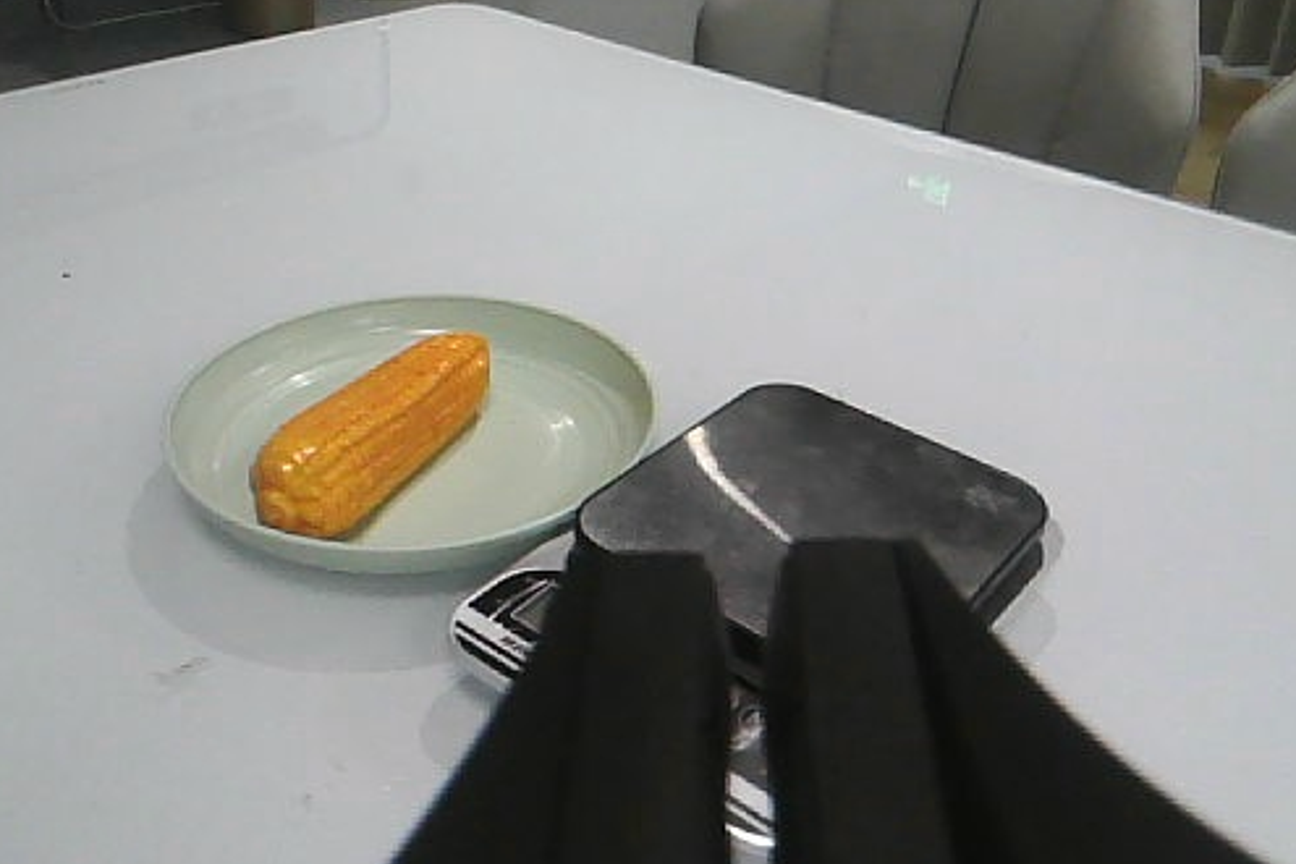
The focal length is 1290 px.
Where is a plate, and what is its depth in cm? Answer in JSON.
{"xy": [564, 422], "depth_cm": 57.2}
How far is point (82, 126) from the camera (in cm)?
86.8
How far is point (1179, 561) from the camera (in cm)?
52.6
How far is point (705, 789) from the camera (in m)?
0.086
